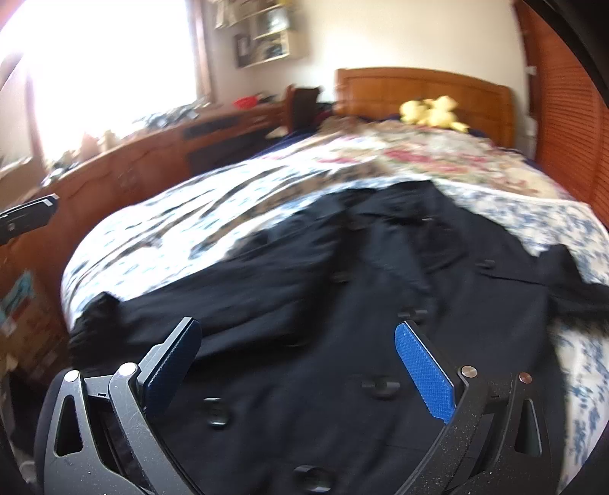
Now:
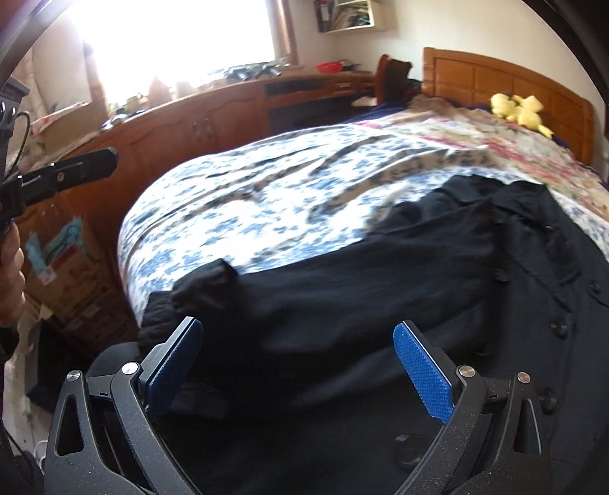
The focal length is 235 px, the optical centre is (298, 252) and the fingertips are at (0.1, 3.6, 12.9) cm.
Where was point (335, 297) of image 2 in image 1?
[174, 309]
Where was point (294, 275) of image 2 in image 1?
[152, 298]
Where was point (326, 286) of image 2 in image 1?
[171, 303]
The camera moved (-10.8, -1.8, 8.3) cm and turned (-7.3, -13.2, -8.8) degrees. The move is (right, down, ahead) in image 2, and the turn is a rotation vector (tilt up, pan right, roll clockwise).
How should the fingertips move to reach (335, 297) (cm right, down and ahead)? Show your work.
Same point in image 1: (174, 309)
Lens distortion: too large to triangulate
Estimated depth ≈ 16.1 cm
Right of the camera = (x - centre x) · depth / focal length = (335 - 298) · 16.1 / 235 = 2.5 cm
Down from the camera = (y - centre y) · depth / focal length = (297 - 252) · 16.1 / 235 = 3.1 cm
Offset = (right, down, depth) - fingertips = (2.5, 3.1, 16.1) - (0.1, 3.6, 12.9) = (2.4, -0.5, 3.2) cm
Is that point where the fingertips would close? no
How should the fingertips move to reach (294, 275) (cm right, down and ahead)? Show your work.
Same point in image 1: (152, 298)
Lens distortion: too large to triangulate
Estimated depth ≈ 17.3 cm
Right of the camera = (x - centre x) · depth / focal length = (294 - 298) · 17.3 / 235 = -0.3 cm
Down from the camera = (y - centre y) · depth / focal length = (275 - 252) · 17.3 / 235 = 1.7 cm
Offset = (right, down, depth) - fingertips = (-0.3, 1.7, 17.3) - (0.1, 3.6, 12.9) = (-0.4, -1.9, 4.4) cm
Is that point where the fingertips would close? no
